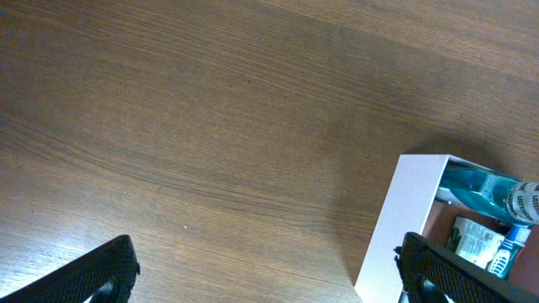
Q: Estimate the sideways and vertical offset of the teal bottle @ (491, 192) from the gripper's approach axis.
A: To center the teal bottle @ (491, 192) on the tool axis, the gripper moves 18.8 cm right and 6.0 cm down.
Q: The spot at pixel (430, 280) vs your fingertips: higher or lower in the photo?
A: In the photo, the spot at pixel (430, 280) appears lower than the fingertips.
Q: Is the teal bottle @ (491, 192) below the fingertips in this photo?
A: No.
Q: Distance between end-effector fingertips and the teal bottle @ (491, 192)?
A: The fingertips are 23.1 cm from the teal bottle @ (491, 192).
